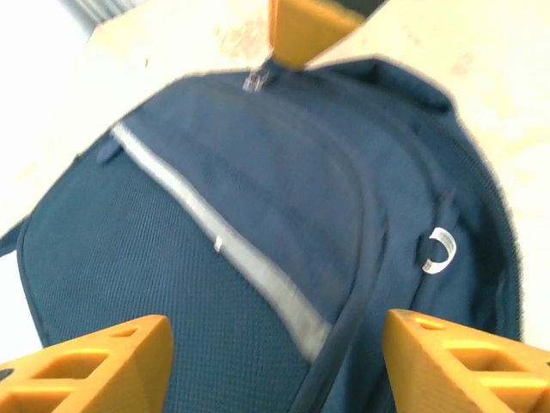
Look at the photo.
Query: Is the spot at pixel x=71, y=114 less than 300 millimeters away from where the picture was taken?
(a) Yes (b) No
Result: (b)
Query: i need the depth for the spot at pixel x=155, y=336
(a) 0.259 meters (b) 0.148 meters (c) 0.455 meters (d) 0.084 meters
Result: (d)
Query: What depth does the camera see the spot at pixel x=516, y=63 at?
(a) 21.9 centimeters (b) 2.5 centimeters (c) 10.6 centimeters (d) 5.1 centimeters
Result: (a)
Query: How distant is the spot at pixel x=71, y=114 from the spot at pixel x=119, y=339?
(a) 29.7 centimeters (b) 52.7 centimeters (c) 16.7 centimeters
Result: (b)
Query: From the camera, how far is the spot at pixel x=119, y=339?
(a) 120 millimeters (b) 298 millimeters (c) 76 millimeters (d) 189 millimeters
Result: (c)
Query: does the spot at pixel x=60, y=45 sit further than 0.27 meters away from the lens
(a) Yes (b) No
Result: (a)
